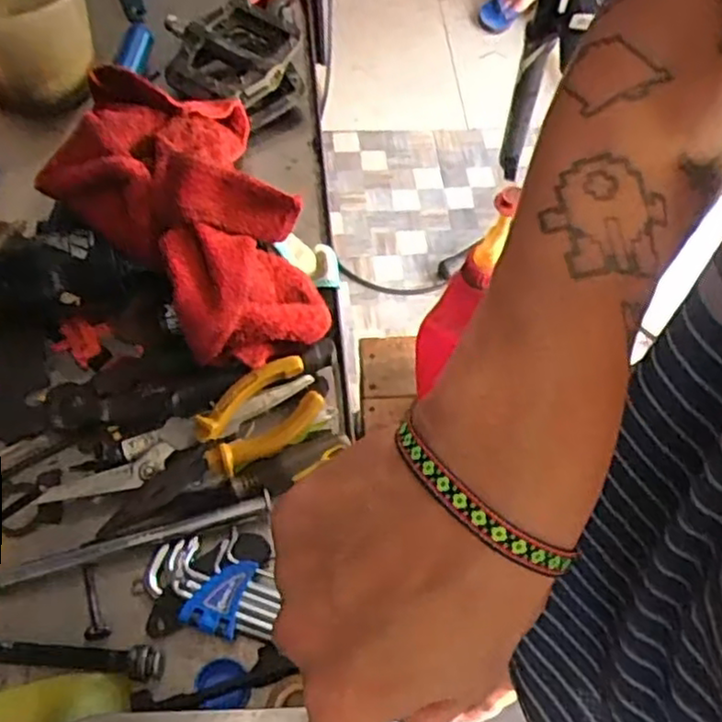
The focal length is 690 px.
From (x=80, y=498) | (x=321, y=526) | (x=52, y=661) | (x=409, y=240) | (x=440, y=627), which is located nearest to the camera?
(x=440, y=627)

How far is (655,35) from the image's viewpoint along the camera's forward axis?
9.89 inches

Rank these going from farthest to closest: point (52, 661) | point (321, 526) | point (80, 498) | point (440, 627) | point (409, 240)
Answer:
point (409, 240)
point (80, 498)
point (52, 661)
point (321, 526)
point (440, 627)

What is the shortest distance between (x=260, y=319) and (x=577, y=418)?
272 millimetres

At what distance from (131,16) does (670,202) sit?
24.36 inches

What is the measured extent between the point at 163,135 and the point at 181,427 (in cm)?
21.7

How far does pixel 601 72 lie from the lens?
25.3 centimetres

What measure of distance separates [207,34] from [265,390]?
0.348 metres

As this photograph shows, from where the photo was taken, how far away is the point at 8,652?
40.0cm

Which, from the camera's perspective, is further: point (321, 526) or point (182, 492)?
point (182, 492)

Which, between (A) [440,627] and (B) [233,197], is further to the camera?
(B) [233,197]

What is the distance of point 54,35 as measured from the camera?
21.53 inches

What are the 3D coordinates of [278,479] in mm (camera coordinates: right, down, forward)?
(-53, 77, 446)

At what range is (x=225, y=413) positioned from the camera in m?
0.441

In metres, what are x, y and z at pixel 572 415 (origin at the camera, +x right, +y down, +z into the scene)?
(0.062, 0.016, 0.203)

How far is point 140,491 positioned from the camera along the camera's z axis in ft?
1.426

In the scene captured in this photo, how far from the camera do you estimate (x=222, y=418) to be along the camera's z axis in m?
0.439

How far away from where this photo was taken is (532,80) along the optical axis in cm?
119.6

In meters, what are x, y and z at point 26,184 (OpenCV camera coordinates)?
(-0.269, -0.142, 0.556)

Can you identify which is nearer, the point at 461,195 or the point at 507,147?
the point at 507,147

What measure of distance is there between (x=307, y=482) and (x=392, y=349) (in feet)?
2.693

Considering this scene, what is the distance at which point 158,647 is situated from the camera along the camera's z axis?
1.354ft

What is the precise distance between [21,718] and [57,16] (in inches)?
19.44
